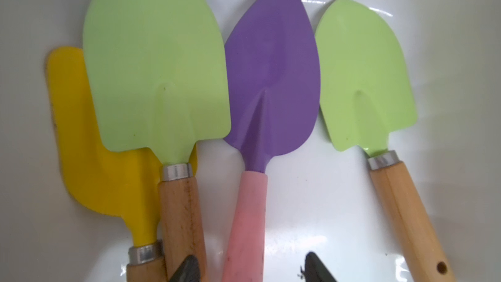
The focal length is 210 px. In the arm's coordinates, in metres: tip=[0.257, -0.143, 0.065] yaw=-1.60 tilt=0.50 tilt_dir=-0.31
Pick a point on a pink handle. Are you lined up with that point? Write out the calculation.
Pink handle: at (248, 228)
Going straight down, the gripper lands at: (246, 241)
Error right in the picture ≈ 0.002 m
Error up in the picture ≈ 0.006 m
Picture right, in the arm's axes = (cos(yaw), sin(yaw)) = (cos(-1.60), sin(-1.60)) = (-0.029, -1.000)
Picture up, in the arm's axes = (-sin(yaw), cos(yaw)) = (1.000, -0.029)
Move = error right × picture right + error up × picture up = 0.002 × (-0.029, -1.000) + 0.006 × (1.000, -0.029) = (0.006, -0.002) m
Goal = tip + move = (0.257, -0.143) + (0.006, -0.002) = (0.263, -0.145) m
Length of the move = √(0.006² + (-0.002)²) = 0.006 m
Lined up (within 0.02 m)? 0.006 < 0.02, so yes
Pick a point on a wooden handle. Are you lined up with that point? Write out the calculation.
Wooden handle: at (184, 222)
Going straight down, the gripper lands at: (246, 241)
Error right in the picture ≈ -0.034 m
Error up in the picture ≈ 0.011 m
Picture right, in the arm's axes = (cos(yaw), sin(yaw)) = (cos(-1.60), sin(-1.60)) = (-0.029, -1.000)
Picture up, in the arm's axes = (-sin(yaw), cos(yaw)) = (1.000, -0.029)
Move = error right × picture right + error up × picture up = -0.034 × (-0.029, -1.000) + 0.011 × (1.000, -0.029) = (0.012, 0.034) m
Goal = tip + move = (0.257, -0.143) + (0.012, 0.034) = (0.269, -0.109) m
Length of the move = √(0.012² + 0.034²) = 0.036 m
Lined up (within 0.02 m)? 0.036 ≥ 0.02, so no
